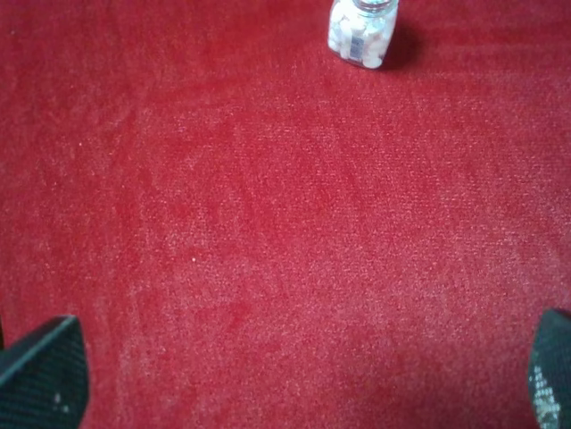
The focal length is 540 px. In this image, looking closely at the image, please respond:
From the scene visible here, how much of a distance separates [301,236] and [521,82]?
0.190 metres

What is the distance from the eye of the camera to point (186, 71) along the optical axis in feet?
1.300

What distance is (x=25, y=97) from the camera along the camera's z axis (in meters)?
0.398

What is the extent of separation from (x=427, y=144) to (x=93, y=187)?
0.783ft

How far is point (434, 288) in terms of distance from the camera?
37.1 centimetres

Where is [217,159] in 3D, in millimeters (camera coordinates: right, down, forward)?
(-48, -37, 387)

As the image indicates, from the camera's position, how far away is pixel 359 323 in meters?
0.370

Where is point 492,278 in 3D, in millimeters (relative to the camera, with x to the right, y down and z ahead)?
(141, 45, 371)

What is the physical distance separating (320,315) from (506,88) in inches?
8.11

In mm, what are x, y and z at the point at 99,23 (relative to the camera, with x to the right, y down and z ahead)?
(-136, -138, 403)

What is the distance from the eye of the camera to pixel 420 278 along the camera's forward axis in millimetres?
372

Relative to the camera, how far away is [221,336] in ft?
1.221

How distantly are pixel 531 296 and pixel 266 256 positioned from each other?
181 mm

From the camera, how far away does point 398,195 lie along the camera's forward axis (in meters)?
0.380

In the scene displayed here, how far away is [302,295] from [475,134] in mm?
165

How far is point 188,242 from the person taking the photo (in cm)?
38.1

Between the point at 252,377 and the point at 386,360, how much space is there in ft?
0.300

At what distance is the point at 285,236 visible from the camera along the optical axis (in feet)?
1.243
